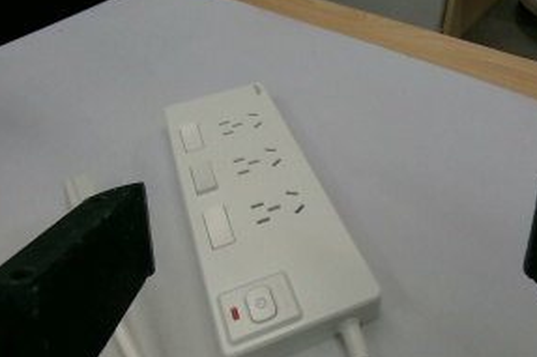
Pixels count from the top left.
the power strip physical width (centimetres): 8.2
